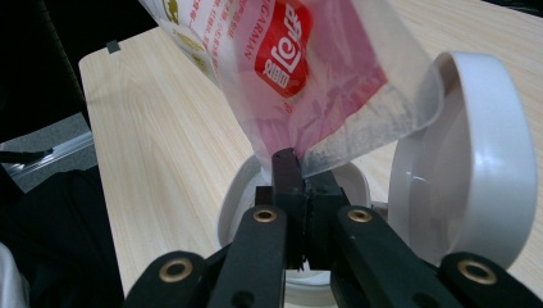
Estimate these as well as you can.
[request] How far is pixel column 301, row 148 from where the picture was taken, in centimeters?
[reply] 11.0 centimeters
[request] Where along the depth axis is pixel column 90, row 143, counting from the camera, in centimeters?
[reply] 125.9 centimeters
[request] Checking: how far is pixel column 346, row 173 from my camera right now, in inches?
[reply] 5.8 inches
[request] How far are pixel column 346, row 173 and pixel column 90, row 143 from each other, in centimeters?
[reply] 140.8 centimeters
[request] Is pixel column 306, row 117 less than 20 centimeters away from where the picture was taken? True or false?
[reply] true
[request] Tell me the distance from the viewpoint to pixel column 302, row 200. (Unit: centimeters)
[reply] 8.1 centimeters
